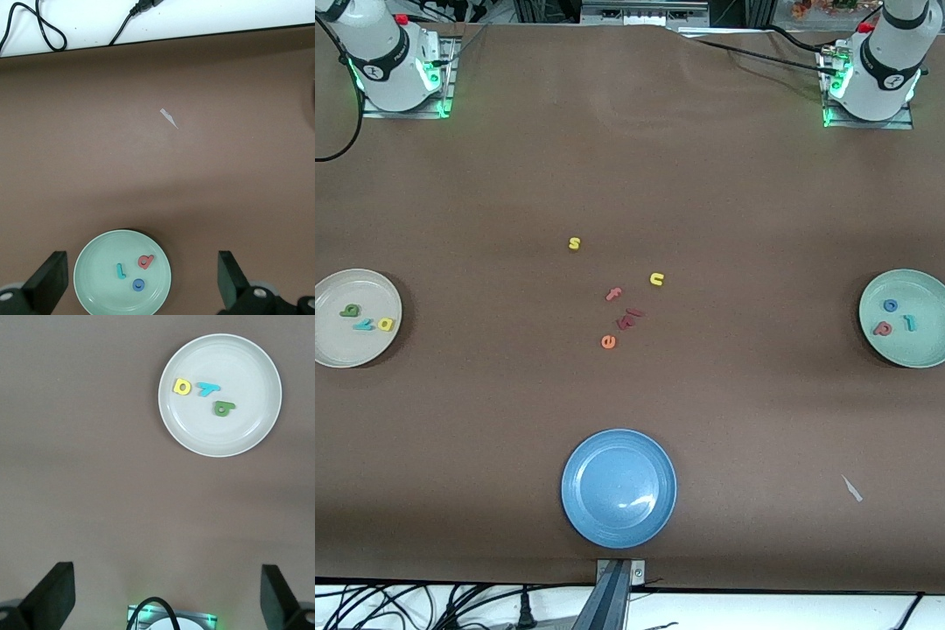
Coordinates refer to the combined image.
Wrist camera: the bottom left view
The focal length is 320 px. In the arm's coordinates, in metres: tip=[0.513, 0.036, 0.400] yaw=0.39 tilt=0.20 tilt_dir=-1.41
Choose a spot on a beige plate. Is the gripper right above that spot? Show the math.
Beige plate: at (243, 360)
Spot straight below the gripper: (193, 419)
Error right in the picture ≈ 0.083 m
Error up in the picture ≈ 0.096 m
Picture right, in the arm's axes = (cos(yaw), sin(yaw)) = (cos(0.39), sin(0.39)) = (0.925, 0.380)
Picture up, in the arm's axes = (-sin(yaw), cos(yaw)) = (-0.380, 0.925)
Move = error right · picture right + error up · picture up = 0.083 · (0.925, 0.380) + 0.096 · (-0.380, 0.925) = (0.040, 0.120) m
Goal = tip + move = (0.513, 0.036) + (0.040, 0.120) = (0.553, 0.156) m
Length of the move = √(0.040² + 0.120²) = 0.126 m
Lined up (within 0.02 m)? 0.126 ≥ 0.02, so no
